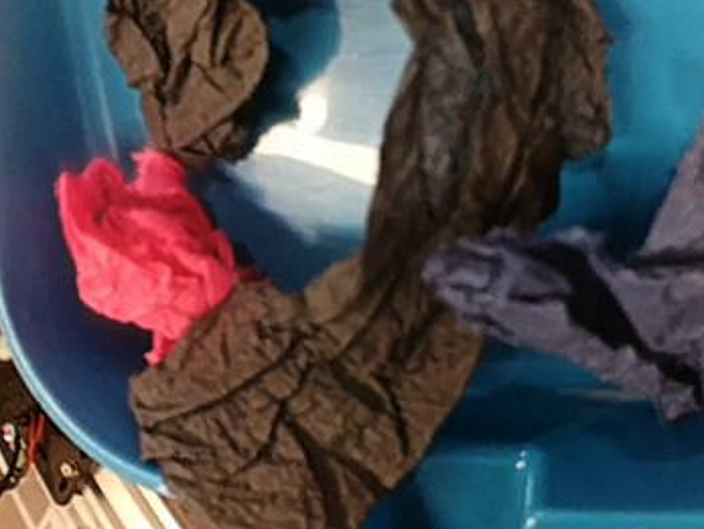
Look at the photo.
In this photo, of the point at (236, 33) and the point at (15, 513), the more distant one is the point at (15, 513).
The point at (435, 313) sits 71mm from the camera.
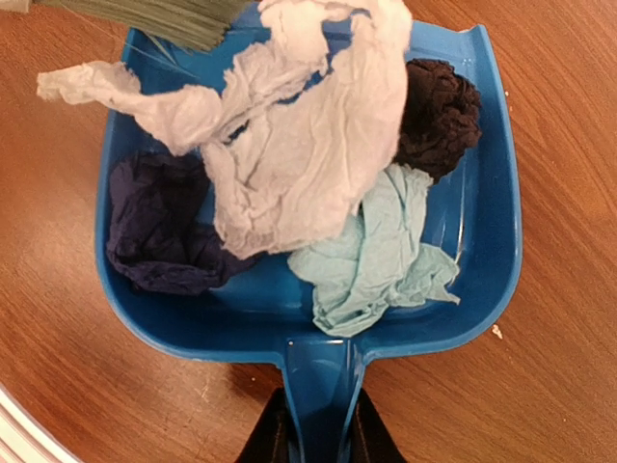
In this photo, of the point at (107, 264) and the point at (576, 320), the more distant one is the point at (576, 320).
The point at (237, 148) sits 77mm from the camera.
